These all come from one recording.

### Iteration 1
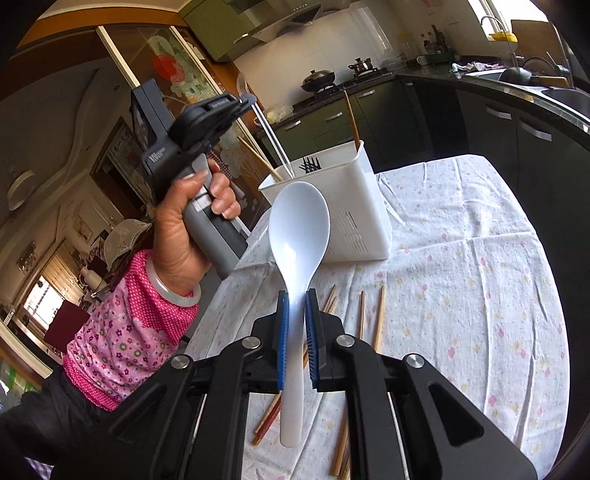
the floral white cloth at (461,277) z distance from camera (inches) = 8.5
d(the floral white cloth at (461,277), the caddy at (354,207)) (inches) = 6.3

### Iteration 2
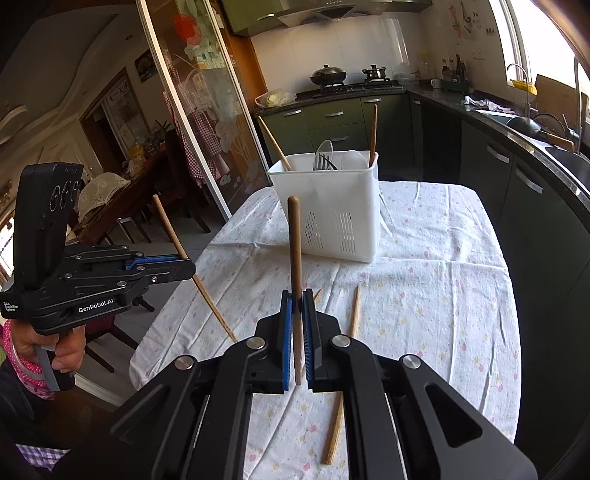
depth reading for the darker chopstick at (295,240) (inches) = 4.6
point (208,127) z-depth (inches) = 45.9
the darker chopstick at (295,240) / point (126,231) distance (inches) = 119.4
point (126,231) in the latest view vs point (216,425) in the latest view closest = point (216,425) in the latest view
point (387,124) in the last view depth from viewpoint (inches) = 59.9
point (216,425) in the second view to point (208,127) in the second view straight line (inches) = 56.3
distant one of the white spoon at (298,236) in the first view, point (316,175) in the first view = point (316,175) in the first view
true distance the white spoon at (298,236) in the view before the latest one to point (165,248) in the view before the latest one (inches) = 5.0
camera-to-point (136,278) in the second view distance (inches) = 5.2
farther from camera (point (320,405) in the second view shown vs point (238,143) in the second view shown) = point (238,143) in the second view shown
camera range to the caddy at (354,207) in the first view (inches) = 10.0
